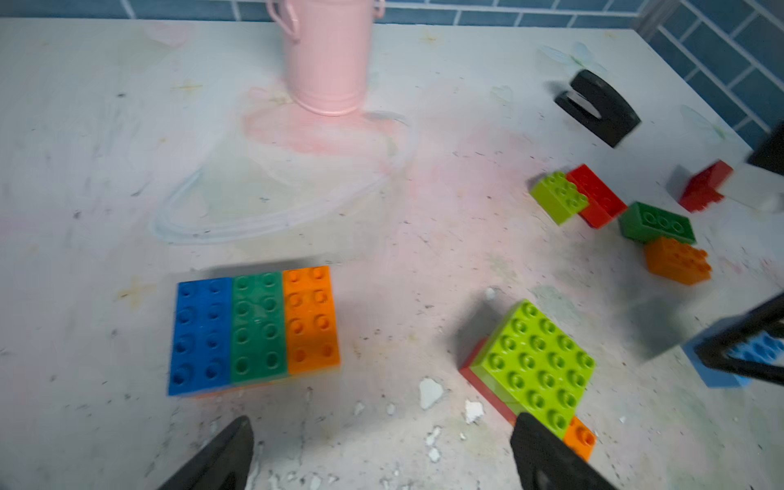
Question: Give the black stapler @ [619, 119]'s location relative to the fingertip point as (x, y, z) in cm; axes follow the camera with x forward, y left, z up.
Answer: [25.4, -30.0, 21.9]

